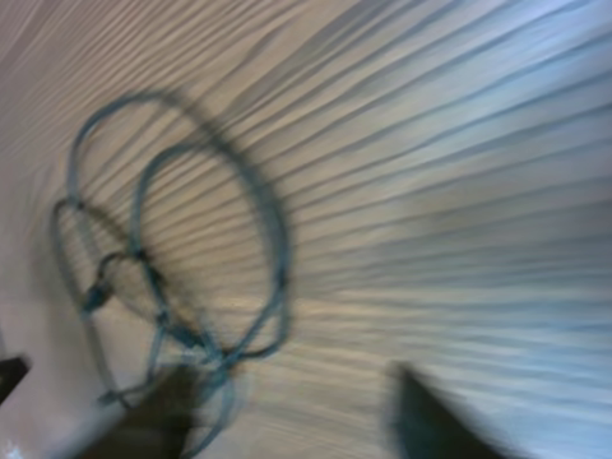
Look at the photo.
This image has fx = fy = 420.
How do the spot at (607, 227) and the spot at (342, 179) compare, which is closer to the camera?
The spot at (607, 227).
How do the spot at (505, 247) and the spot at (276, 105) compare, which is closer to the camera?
The spot at (505, 247).
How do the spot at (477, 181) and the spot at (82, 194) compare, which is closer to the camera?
The spot at (477, 181).
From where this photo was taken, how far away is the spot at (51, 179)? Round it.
34 cm.
